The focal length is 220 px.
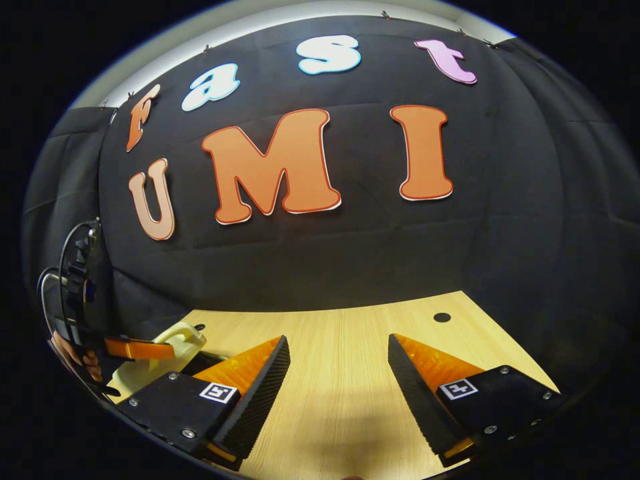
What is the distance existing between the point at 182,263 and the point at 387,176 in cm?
68.0

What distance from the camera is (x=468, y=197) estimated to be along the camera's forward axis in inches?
17.94

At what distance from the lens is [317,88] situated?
0.41 metres

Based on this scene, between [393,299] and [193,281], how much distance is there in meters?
0.66

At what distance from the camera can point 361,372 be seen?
1.222 feet

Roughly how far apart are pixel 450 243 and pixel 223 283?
0.69 m

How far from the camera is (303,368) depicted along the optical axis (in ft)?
1.34

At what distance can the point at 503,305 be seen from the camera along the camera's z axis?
0.56m

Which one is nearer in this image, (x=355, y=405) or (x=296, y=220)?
(x=355, y=405)

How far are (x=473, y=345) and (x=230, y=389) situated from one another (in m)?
0.54

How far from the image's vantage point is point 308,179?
47.8 cm

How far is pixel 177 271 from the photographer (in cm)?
61.7

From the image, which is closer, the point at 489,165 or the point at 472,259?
the point at 489,165

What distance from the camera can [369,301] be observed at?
0.61 m

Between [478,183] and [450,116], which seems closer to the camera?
[450,116]

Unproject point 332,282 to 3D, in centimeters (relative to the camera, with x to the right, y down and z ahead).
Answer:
(3.4, 13.4, 58.5)

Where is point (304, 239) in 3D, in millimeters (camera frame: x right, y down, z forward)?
(-40, -1, 539)
